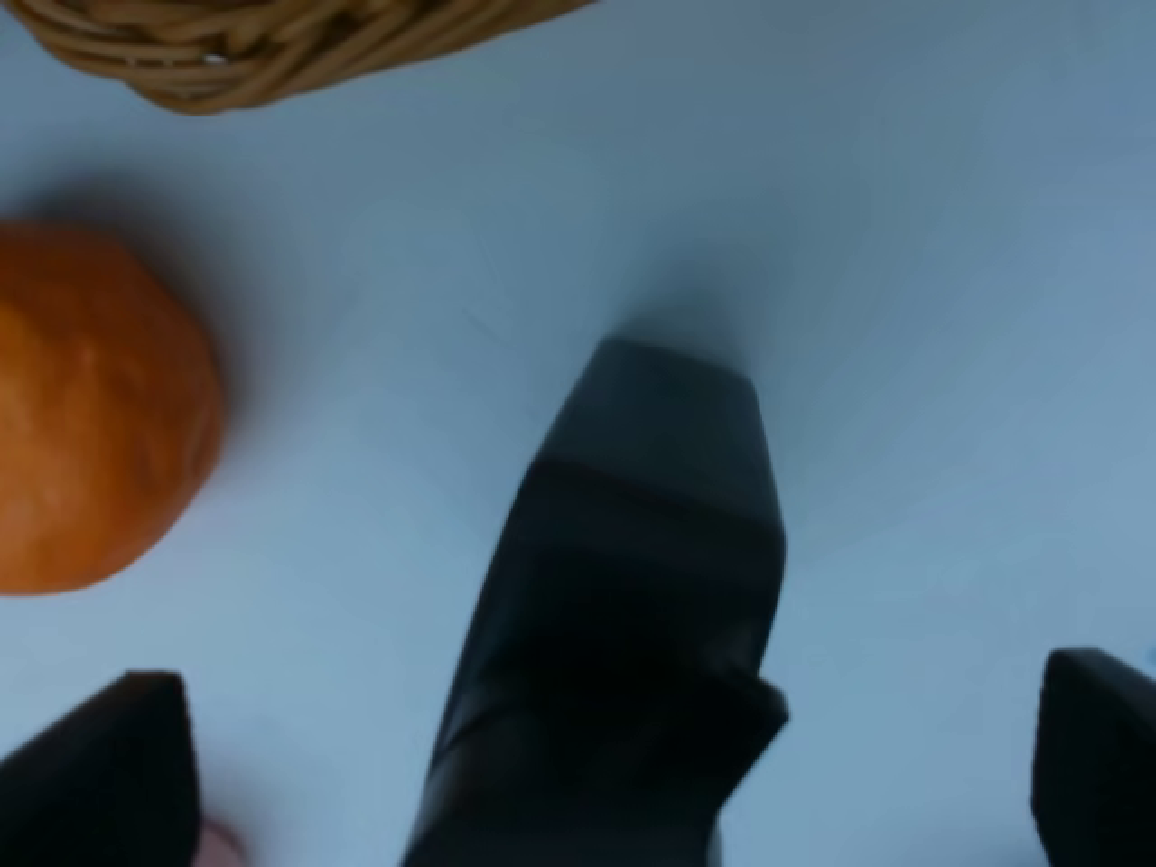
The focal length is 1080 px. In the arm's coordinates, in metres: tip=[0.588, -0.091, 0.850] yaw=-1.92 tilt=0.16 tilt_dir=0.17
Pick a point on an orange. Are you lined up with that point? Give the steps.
Orange: pixel (111, 383)
Spot straight below the gripper: (617, 720)
Offset right in the image ≈ -0.090 m
Offset up in the image ≈ 0.023 m
Image right, in the arm's axes = (cos(yaw), sin(yaw)) = (cos(-1.92), sin(-1.92)) = (-0.342, -0.940)
Image up, in the arm's axes = (-sin(yaw), cos(yaw)) = (0.940, -0.342)
Move = offset right · image right + offset up · image up = -0.090 · (-0.342, -0.940) + 0.023 · (0.940, -0.342) = (0.052, 0.077) m
Target = tip + move = (0.588, -0.091) + (0.052, 0.077) = (0.640, -0.014) m
Length of the move = √(0.052² + 0.077²) = 0.093 m
Lined up (within 0.02 m)? 0.093 ≥ 0.02, so no
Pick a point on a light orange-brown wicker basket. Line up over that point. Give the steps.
Light orange-brown wicker basket: pixel (194, 55)
Spot straight below the gripper: (617, 720)
Offset right in the image ≈ -0.071 m
Offset up in the image ≈ 0.075 m
Image right, in the arm's axes = (cos(yaw), sin(yaw)) = (cos(-1.92), sin(-1.92)) = (-0.342, -0.940)
Image up, in the arm's axes = (-sin(yaw), cos(yaw)) = (0.940, -0.342)
Move = offset right · image right + offset up · image up = -0.071 · (-0.342, -0.940) + 0.075 · (0.940, -0.342) = (0.095, 0.041) m
Target = tip + move = (0.588, -0.091) + (0.095, 0.041) = (0.683, -0.050) m
Length of the move = √(0.095² + 0.041²) = 0.103 m
Lined up already (within 0.02 m)? 0.103 ≥ 0.02, so no
